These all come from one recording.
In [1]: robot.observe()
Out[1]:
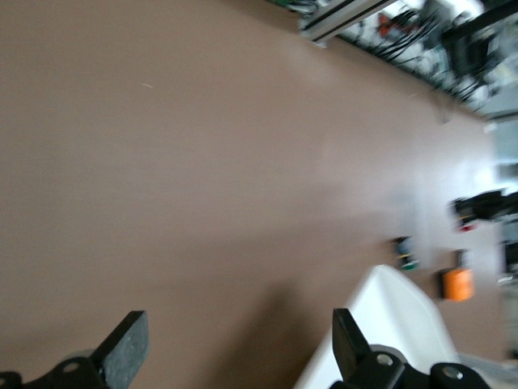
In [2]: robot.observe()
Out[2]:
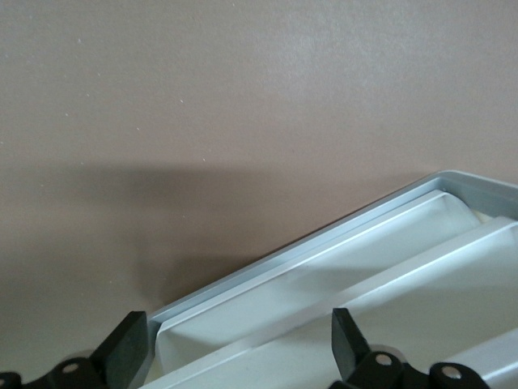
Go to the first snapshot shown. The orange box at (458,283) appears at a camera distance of 86.9 cm.
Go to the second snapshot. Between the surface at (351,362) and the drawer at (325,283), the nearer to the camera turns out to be the surface at (351,362).
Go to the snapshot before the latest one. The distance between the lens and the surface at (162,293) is 39.0 cm.
